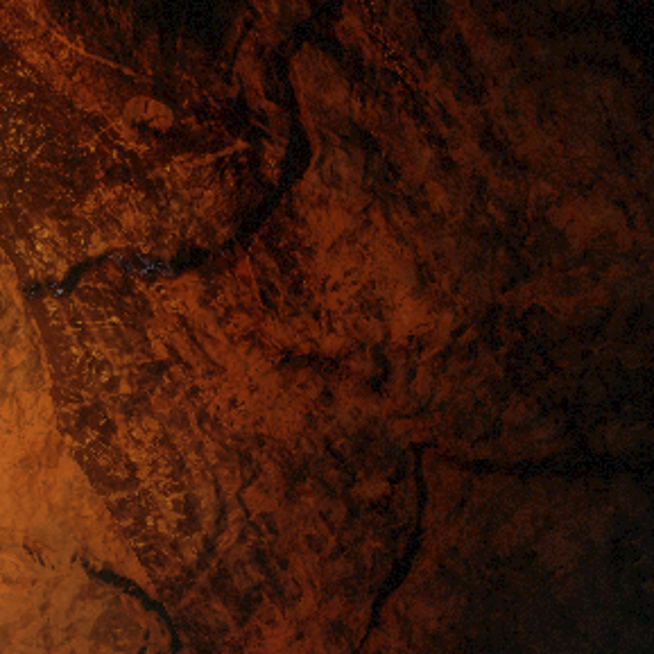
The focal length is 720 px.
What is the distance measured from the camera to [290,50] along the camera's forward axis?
322 centimetres

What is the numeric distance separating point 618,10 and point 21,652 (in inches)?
162

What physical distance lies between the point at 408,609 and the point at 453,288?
161cm

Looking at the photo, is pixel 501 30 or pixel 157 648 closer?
pixel 501 30

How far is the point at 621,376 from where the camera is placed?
344 cm

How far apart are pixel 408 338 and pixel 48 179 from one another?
68.2 inches

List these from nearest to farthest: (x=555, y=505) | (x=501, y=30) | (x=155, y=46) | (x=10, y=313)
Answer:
1. (x=155, y=46)
2. (x=501, y=30)
3. (x=10, y=313)
4. (x=555, y=505)

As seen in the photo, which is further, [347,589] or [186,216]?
[347,589]

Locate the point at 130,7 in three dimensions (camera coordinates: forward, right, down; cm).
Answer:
(288, -73, -117)

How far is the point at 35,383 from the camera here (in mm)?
3459

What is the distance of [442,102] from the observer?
3.24 meters

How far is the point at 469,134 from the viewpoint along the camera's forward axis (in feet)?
10.7

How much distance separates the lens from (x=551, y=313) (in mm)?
3363

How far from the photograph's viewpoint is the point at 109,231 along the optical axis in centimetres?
327

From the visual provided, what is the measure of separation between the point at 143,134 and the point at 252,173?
466 millimetres

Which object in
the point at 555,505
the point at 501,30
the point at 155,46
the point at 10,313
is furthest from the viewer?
the point at 555,505

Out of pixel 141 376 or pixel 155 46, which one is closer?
pixel 155 46

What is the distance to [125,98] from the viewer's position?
3.02m

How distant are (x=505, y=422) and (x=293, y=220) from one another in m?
1.41

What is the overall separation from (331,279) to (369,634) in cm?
176

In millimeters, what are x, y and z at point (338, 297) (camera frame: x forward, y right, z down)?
(3343, 50, -118)

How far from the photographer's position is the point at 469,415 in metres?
3.51

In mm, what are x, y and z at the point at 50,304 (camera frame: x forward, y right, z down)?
(3387, -1281, -90)
